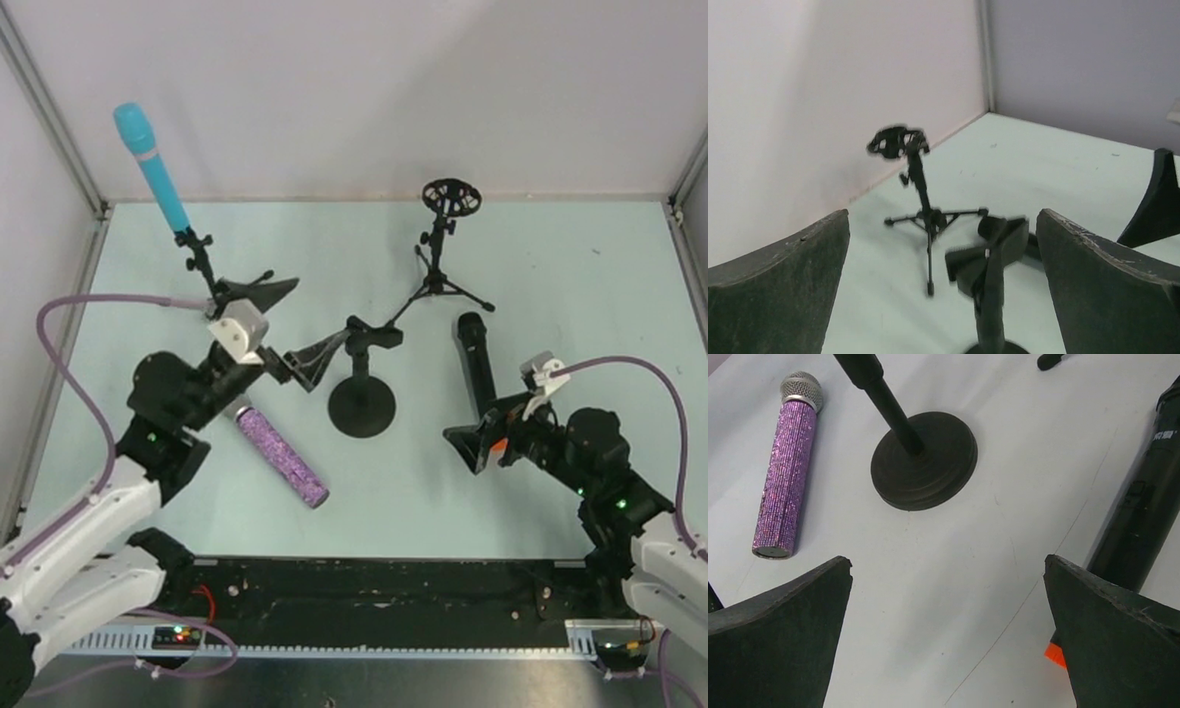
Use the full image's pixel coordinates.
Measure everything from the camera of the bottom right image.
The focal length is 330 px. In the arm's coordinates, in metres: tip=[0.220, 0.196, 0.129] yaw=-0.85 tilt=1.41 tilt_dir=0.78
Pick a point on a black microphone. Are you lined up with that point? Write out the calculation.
Black microphone: at (1168, 465)
Where the gripper would land if it went straight down: (1000, 620)
Gap right in the image ≈ 0.127 m
Gap up in the image ≈ 0.082 m
Image right, in the arm's axes = (cos(yaw), sin(yaw)) = (cos(-0.85), sin(-0.85)) = (0.660, -0.751)
Image up, in the arm's axes = (-sin(yaw), cos(yaw)) = (0.751, 0.660)
Move = gap right × image right + gap up × image up = 0.127 × (0.660, -0.751) + 0.082 × (0.751, 0.660) = (0.145, -0.041) m
New position = tip + move = (0.220, 0.196) + (0.145, -0.041) = (0.365, 0.155) m
Distance to move = √(0.145² + (-0.041)²) = 0.151 m
Lined up (within 0.02 m)? 0.151 ≥ 0.02, so no
